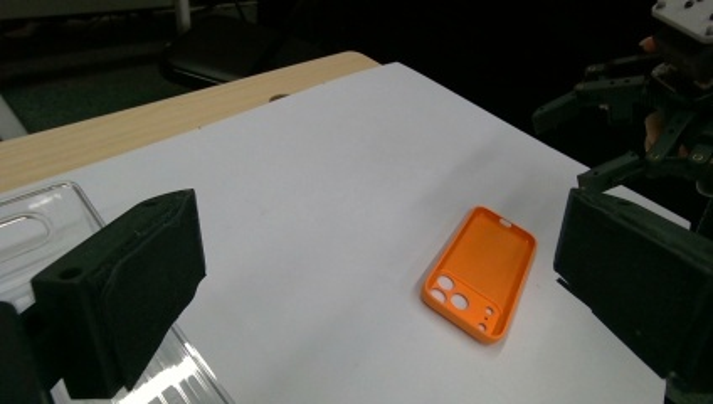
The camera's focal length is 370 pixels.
**Question:** Work out how much farther the spot at pixel (515, 140) lies from the camera than the spot at pixel (374, 271) does.
[a] 7.0 cm
[b] 23.0 cm
[c] 12.7 cm
**Answer:** [b]

**Question:** Based on this photo, what's the distance between the spot at pixel (542, 310) and the spot at pixel (508, 258)?
[a] 5.8 cm
[b] 2.7 cm
**Answer:** [a]

**Question:** distance camera the spot at pixel (508, 258)
[a] 37.0 cm
[b] 61.9 cm
[c] 22.1 cm
**Answer:** [a]

**Question:** From where this photo was taken, how far away is the spot at pixel (231, 182)?
[a] 8.9 cm
[b] 18.0 cm
[c] 36.1 cm
**Answer:** [c]

**Question:** What distance separates the spot at pixel (542, 310) from the camera?
[a] 22.9 cm
[b] 33.4 cm
[c] 48.6 cm
[d] 70.6 cm
**Answer:** [b]

